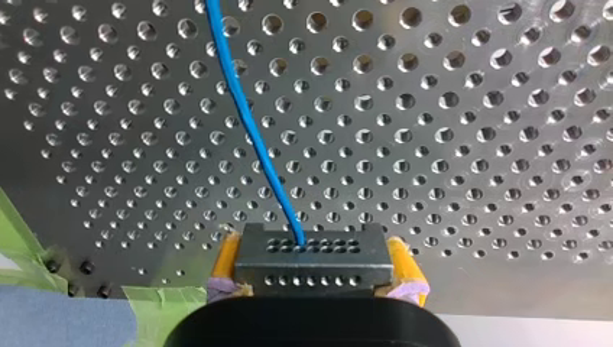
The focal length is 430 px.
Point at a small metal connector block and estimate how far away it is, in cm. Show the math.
Location: (341, 265)
Edge pixels: (236, 260), (391, 260)
Span in the image = 391 - 236 = 155 px
Physical span ≈ 4.0 cm
Distance = focal length × physical span / span in the image = 430 × 4.0 / 155 = 11.1 cm
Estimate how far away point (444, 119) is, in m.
0.22
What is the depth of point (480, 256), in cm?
27.8
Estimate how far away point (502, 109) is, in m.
0.21
